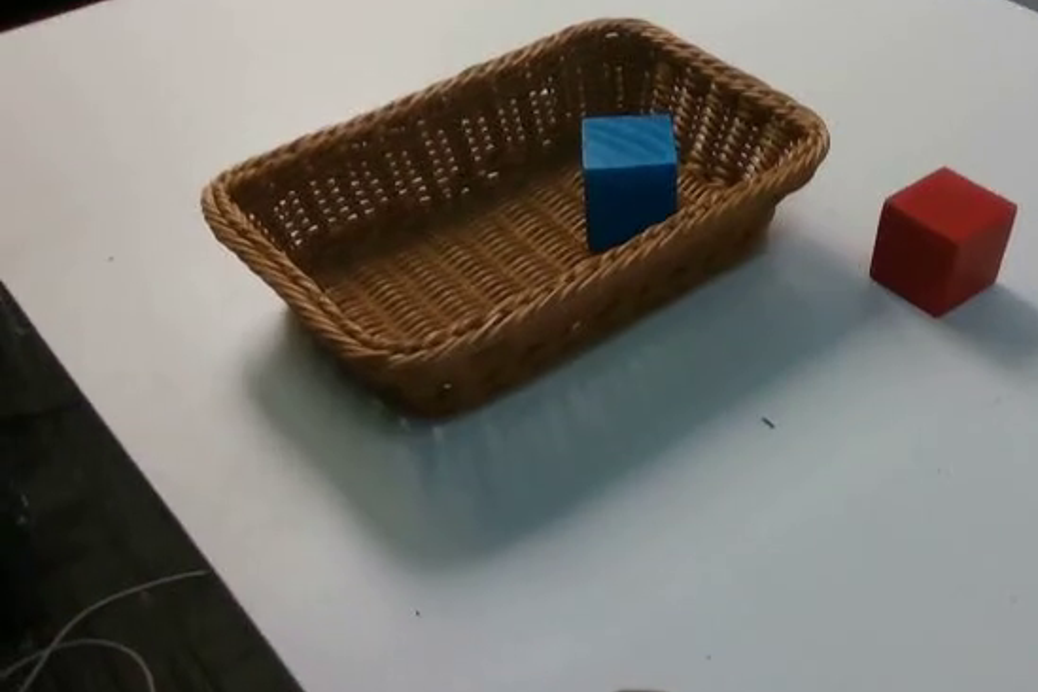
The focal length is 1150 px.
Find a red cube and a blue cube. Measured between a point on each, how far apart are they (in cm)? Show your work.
Red cube: at (942, 229), depth ≈ 58.6 cm
Blue cube: at (628, 150), depth ≈ 61.3 cm
Difference across the image ≈ 16.5 cm
Depth difference = 61.3 - 58.6 = 2.7 cm
Distance = sqrt(difference across the image^2 + depth difference^2) = sqrt(16.5^2 + 2.7^2) = 16.7 cm
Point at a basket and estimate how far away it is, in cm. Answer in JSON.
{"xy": [418, 225], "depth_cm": 66.5}
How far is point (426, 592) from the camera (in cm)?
49.1
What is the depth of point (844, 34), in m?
0.836
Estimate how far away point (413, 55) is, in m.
0.822
